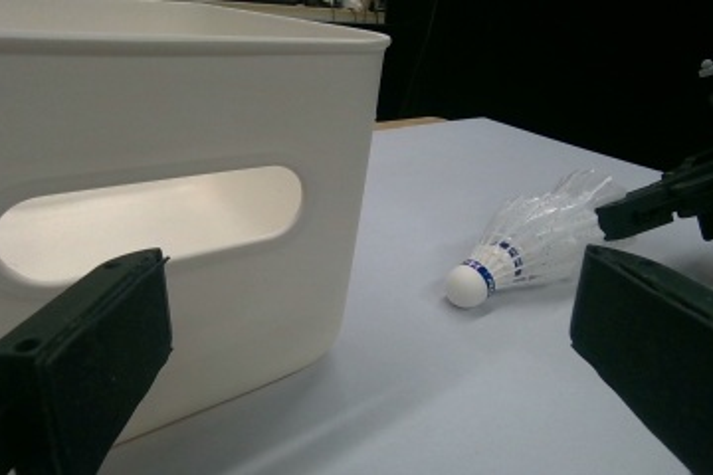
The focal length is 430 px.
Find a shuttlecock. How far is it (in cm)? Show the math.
Pixel: (541, 228)
Edges: (517, 199), (553, 280)
Size in the image = sqrt((553 - 517)**2 + (280 - 199)**2) = 89 px
True size ~ 5.8 cm
Depth = focal length * true size / size in the image = 430 * 5.8 / 89 = 28.0 cm
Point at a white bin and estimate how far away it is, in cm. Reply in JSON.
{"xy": [76, 95], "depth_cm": 9.7}
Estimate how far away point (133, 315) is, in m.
0.077
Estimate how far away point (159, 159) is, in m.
0.115
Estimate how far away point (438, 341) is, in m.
0.235
